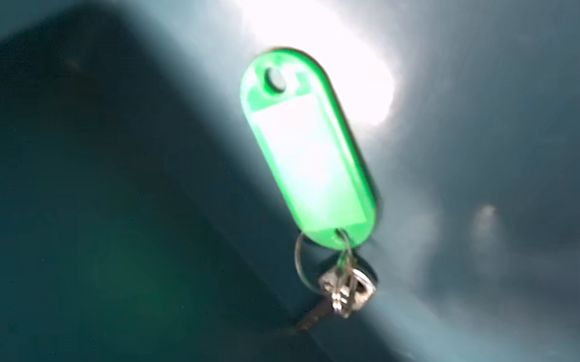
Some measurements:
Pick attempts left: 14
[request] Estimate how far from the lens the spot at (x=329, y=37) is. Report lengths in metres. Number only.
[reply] 0.102
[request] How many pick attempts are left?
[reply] 14 pick attempts.
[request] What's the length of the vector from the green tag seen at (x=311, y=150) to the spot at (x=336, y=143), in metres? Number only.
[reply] 0.008
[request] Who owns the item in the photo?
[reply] The photo can't tell me that.
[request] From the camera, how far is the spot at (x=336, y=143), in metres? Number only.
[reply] 0.114
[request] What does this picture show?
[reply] A green plastic key tag with a metal ring and key attached lies on a shiny, dark bluish surface.
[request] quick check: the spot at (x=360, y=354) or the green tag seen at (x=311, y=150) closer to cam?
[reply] green tag seen at (x=311, y=150)
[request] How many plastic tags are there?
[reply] One.
